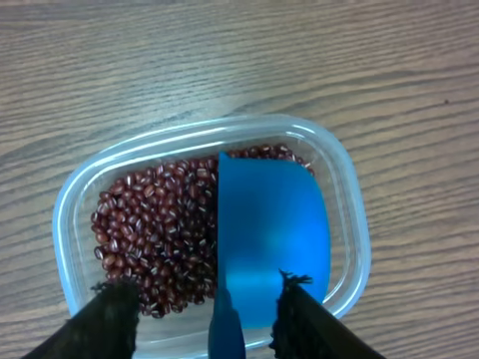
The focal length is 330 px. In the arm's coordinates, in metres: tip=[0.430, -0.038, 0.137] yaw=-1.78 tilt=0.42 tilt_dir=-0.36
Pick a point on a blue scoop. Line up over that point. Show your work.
Blue scoop: at (272, 235)
Spot straight below the gripper: (200, 233)
Gap right in the image ≈ 0.027 m
Gap up in the image ≈ 0.011 m
Image right, in the arm's axes = (cos(yaw), sin(yaw)) = (cos(-1.78), sin(-1.78)) = (-0.208, -0.978)
Image up, in the arm's axes = (-sin(yaw), cos(yaw)) = (0.978, -0.208)
Move = gap right × image right + gap up × image up = 0.027 × (-0.208, -0.978) + 0.011 × (0.978, -0.208) = (0.005, -0.029) m
New position = tip + move = (0.430, -0.038) + (0.005, -0.029) = (0.435, -0.067) m
Length of the move = √(0.005² + (-0.029)²) = 0.029 m
Lined up already (within 0.02 m)? 0.029 ≥ 0.02, so no
